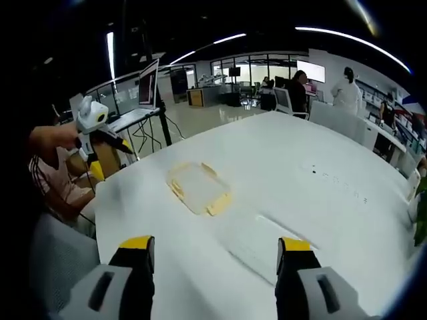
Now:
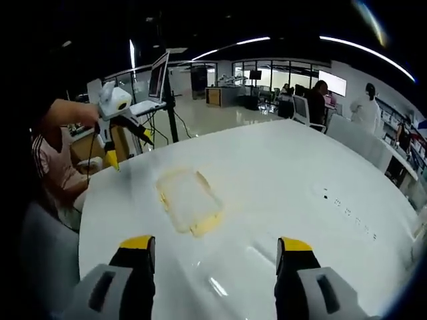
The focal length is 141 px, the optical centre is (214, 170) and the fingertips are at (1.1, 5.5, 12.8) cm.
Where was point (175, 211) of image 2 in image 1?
[190, 197]
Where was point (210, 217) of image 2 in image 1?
[222, 196]
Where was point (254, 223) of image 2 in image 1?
[259, 198]
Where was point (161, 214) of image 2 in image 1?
[176, 203]
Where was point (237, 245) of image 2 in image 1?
[249, 216]
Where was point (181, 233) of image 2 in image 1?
[199, 215]
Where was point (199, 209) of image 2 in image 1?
[210, 192]
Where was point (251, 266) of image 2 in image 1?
[264, 231]
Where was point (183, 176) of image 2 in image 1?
[190, 168]
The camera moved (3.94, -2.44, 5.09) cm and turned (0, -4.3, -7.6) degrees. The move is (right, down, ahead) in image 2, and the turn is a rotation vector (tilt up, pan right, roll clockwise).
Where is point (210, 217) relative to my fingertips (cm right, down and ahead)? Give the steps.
Same point in image 1: (222, 196)
Lens distortion: small
Corrected for the turn = (222, 196) rotated by (0, 4.3, 7.6) degrees = (229, 198)
Shift in x = 229 - 210 = 19 px
Pixels from centre = 229 - 214 = 15 px
Depth = (focal length * move right - pixels from centre * move ahead) / shift = (141 * 3.94 - 15 * 5.09) / 19 = (555.54 - 76.35) / 19 = 479.19 / 19 = 25.2 cm
Right of the camera ~ -0.6 cm
Down from the camera ~ 8.8 cm
Offset = (right, down, depth) - fingertips = (-0.6, 8.8, 25.2) - (1.1, 5.5, 12.8) = (-1.7, 3.3, 12.4) cm
Between the fingers? no
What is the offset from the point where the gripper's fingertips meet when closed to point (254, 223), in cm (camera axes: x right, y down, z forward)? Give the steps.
Same point in image 1: (259, 198)
Lens distortion: too large to triangulate
Estimated depth ~ 24.5 cm
Right of the camera ~ 7.6 cm
Down from the camera ~ 10.0 cm
Offset = (right, down, depth) - fingertips = (7.6, 10.0, 24.5) - (1.1, 5.5, 12.8) = (6.5, 4.5, 11.7) cm
Between the fingers? no
